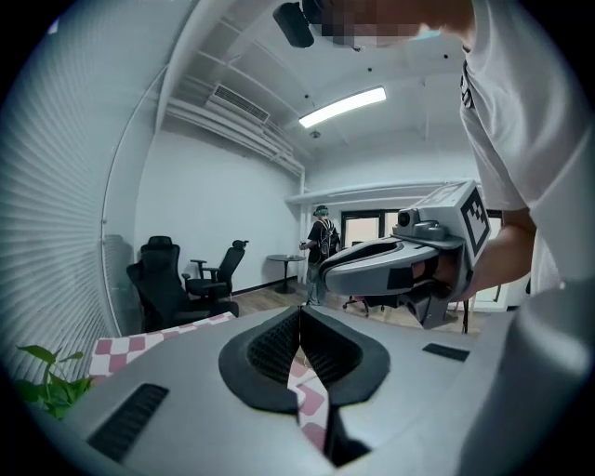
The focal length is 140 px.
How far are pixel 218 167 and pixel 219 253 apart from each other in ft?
4.964

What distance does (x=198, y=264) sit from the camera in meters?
1.863

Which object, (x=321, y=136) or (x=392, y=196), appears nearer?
(x=392, y=196)

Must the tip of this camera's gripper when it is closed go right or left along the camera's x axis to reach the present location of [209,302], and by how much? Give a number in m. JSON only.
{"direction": "left", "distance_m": 0.989}

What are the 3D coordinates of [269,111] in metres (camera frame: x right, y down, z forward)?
(-0.582, -2.400, 2.069)

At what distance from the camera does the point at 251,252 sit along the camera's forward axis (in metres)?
2.777

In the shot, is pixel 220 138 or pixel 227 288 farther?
pixel 220 138

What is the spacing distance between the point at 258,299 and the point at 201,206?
6.362ft

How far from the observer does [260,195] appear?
2.890 meters

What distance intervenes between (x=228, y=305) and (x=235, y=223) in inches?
64.01

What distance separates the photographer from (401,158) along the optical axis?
2275mm

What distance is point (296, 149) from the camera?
3079 millimetres

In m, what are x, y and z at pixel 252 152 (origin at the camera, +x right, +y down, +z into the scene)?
(-1.009, -1.829, 2.612)

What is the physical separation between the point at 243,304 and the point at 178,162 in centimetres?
255.4

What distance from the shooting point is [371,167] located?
8.683ft

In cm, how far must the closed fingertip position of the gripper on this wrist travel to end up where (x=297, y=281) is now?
372.6

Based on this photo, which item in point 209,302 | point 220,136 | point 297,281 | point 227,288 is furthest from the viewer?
point 297,281

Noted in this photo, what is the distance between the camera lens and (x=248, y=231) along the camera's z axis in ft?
8.872

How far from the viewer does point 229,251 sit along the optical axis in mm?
2175

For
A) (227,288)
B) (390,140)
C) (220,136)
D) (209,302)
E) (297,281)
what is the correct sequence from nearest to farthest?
1. (209,302)
2. (227,288)
3. (220,136)
4. (390,140)
5. (297,281)

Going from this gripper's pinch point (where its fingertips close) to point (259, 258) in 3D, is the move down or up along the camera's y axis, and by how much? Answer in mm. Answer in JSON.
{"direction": "down", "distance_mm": 400}

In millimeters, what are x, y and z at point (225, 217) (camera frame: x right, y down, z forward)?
(-1323, -373, 2299)

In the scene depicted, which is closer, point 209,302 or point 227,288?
point 209,302

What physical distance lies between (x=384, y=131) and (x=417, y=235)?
11.867 ft

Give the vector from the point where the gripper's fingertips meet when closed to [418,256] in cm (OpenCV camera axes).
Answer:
(8.8, -3.9, -1.7)

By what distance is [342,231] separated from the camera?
3368 mm

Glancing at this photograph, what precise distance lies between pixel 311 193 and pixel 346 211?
978 mm
